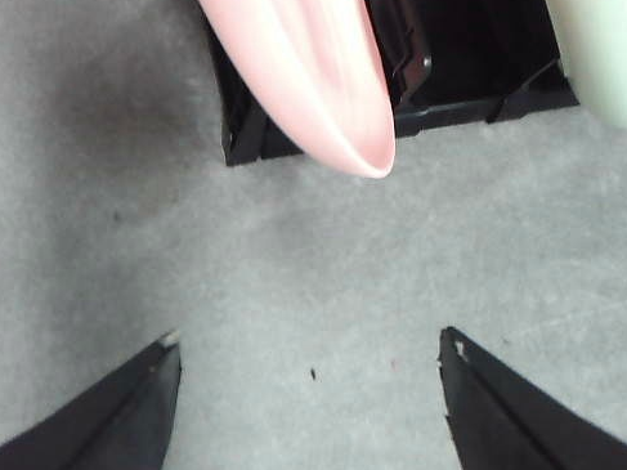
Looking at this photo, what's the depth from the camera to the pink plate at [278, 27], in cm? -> 16.1 centimeters
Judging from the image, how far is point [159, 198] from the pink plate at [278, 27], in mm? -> 156 millimeters
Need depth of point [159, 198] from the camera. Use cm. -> 29.6 centimeters
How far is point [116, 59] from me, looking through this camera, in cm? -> 30.4 centimeters
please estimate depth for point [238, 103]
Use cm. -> 26.2 centimeters
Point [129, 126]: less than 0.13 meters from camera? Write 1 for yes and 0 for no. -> 0
